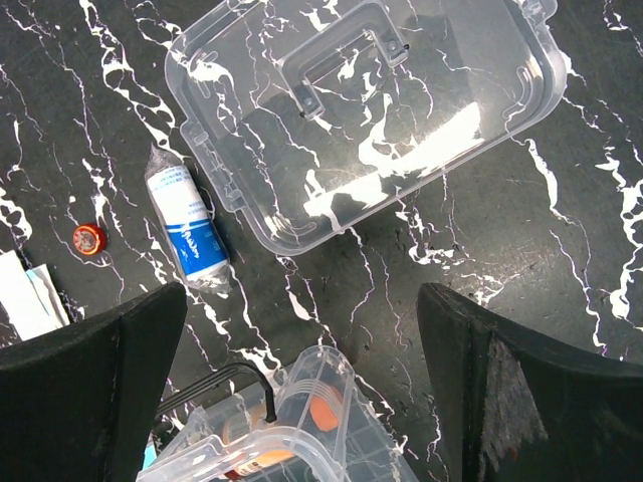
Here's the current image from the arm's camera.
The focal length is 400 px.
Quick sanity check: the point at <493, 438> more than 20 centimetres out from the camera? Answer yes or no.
no

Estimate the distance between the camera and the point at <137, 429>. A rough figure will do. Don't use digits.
eleven centimetres

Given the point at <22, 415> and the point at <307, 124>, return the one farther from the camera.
the point at <307, 124>

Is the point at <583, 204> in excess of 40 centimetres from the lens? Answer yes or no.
no

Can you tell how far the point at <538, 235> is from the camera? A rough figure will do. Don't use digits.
twenty-seven centimetres

